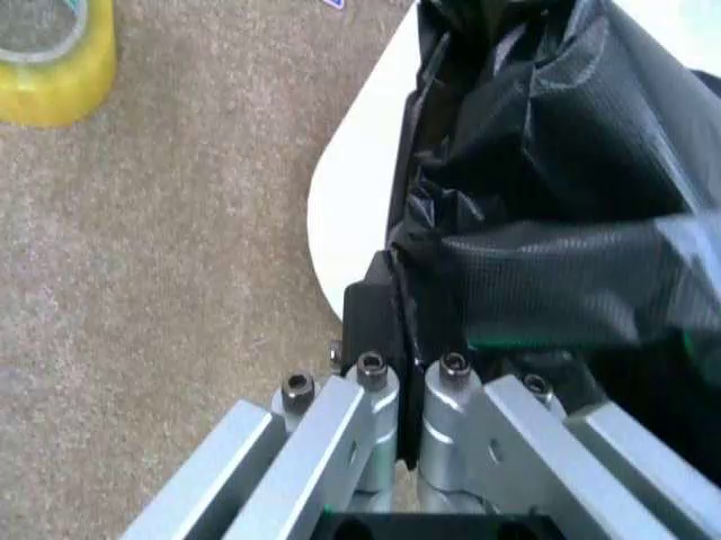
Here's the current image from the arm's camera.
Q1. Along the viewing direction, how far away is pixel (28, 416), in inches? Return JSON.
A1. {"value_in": 10.2}

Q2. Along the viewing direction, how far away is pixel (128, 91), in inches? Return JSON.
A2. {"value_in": 12.6}

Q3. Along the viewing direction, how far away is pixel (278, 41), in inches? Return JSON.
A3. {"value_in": 15.9}

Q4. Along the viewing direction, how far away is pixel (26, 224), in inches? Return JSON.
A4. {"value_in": 10.8}

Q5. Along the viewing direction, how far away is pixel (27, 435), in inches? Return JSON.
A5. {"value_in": 10.2}

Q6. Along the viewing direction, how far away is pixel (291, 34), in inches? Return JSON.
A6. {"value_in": 16.2}

